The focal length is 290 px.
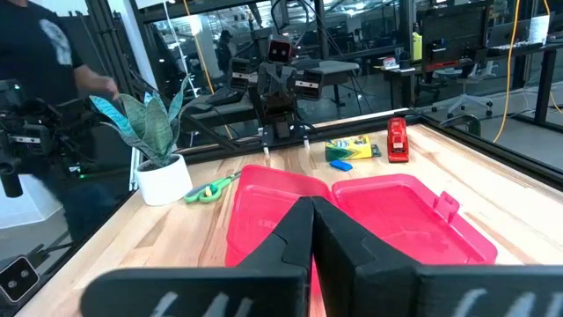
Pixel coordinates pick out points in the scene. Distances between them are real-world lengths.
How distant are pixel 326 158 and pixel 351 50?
332.5 cm

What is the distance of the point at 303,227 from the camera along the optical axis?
76 mm

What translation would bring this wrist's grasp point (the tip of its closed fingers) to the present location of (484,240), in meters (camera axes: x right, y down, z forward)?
(0.214, 0.075, 0.211)

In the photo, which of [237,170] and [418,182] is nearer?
[418,182]

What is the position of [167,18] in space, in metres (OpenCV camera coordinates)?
(-1.428, -1.681, 3.382)

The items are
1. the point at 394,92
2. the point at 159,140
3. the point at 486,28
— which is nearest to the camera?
the point at 159,140

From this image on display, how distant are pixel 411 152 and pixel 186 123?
54.3cm

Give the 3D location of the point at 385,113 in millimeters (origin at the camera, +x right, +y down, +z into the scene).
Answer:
(301, -138, 864)

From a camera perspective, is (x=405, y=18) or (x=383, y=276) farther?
(x=405, y=18)

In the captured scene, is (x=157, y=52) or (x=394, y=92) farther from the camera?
(x=157, y=52)

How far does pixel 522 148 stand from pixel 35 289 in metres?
3.131

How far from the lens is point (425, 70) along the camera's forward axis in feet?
7.481

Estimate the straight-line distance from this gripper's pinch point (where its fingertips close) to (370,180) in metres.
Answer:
0.403

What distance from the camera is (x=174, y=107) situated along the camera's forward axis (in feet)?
1.813

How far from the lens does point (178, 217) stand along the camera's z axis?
50.6 centimetres

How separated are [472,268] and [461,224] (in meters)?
0.384

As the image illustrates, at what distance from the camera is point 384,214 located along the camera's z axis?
1.336ft

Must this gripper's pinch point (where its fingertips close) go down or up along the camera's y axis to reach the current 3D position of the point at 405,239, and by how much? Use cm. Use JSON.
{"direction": "down", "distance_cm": 8.1}

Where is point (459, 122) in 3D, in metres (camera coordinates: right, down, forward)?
(0.391, -0.081, 0.639)

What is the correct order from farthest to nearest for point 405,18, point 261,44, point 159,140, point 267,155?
1. point 405,18
2. point 267,155
3. point 261,44
4. point 159,140

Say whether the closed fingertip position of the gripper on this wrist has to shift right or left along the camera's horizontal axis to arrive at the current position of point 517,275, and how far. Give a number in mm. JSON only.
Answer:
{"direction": "right", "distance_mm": 17}

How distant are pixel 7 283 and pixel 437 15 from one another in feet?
8.489

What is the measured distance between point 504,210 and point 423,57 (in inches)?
89.51

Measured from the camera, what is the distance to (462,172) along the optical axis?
1.588ft

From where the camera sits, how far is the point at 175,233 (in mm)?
454

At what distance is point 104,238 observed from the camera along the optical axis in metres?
0.477

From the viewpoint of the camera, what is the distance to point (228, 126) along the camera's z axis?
113.9cm
